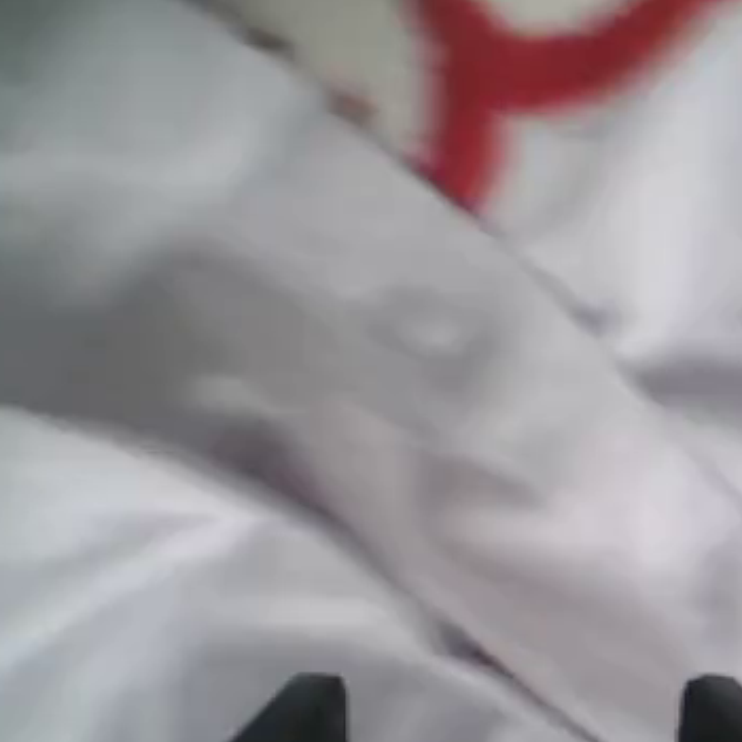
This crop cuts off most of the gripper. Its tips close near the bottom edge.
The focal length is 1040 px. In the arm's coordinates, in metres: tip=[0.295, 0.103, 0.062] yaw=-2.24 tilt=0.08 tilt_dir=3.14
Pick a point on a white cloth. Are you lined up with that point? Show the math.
White cloth: at (533, 482)
Spot straight below the gripper: (483, 472)
Gap right in the image ≈ 0.009 m
Gap up in the image ≈ -0.002 m
Image right, in the arm's axes = (cos(yaw), sin(yaw)) = (cos(-2.24), sin(-2.24)) = (-0.620, -0.784)
Image up, in the arm's axes = (-sin(yaw), cos(yaw)) = (0.784, -0.620)
Move = gap right × image right + gap up × image up = 0.009 × (-0.620, -0.784) + (-0.002) × (0.784, -0.620) = (-0.007, -0.006) m
New position = tip + move = (0.295, 0.103) + (-0.007, -0.006) = (0.288, 0.097) m
Length of the move = √((-0.007)² + (-0.006)²) = 0.009 m
Lined up (within 0.02 m)? 0.009 < 0.02, so yes
